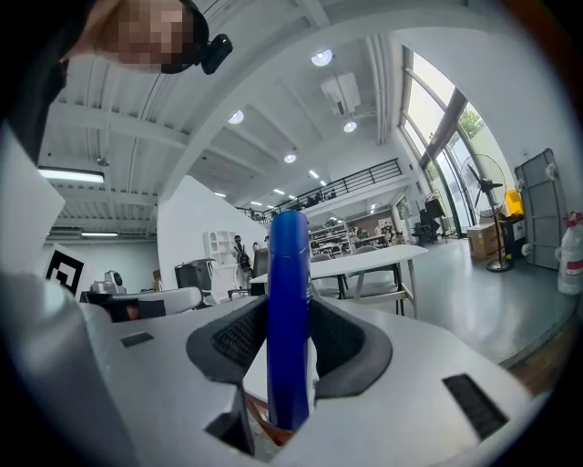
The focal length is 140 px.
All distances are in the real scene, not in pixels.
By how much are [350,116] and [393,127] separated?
66.14 inches

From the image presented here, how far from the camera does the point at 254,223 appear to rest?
534.7cm

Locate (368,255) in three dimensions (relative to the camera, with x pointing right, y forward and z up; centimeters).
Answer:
(55.3, 91.4, -18.7)

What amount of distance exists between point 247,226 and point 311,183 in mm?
3783

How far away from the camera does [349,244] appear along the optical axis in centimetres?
543.7

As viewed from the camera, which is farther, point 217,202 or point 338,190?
point 338,190

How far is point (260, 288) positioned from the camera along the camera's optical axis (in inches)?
41.67

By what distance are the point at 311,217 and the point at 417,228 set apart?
439.6 cm

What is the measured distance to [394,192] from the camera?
484.6 cm

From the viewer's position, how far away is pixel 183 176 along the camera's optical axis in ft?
5.536

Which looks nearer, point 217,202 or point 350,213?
point 217,202

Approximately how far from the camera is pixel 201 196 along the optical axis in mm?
3672

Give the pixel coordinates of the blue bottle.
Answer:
(289, 320)

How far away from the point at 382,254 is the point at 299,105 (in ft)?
18.144

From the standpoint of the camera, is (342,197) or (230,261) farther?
(342,197)

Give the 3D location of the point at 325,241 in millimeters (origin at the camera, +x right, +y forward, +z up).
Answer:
(1483, 5996, -494)

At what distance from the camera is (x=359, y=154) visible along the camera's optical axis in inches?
203.63

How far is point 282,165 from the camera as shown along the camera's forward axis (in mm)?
6705
